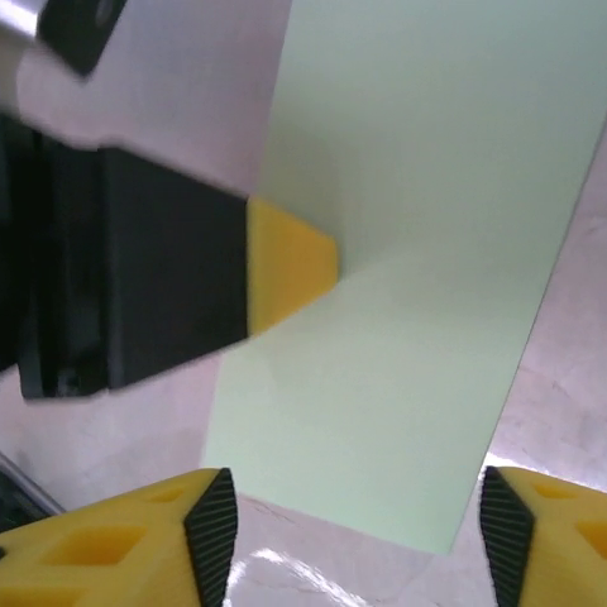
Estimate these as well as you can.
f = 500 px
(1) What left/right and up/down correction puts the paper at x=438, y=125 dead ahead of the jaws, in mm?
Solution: right: 27, then up: 53
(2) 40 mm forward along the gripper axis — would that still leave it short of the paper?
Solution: Yes
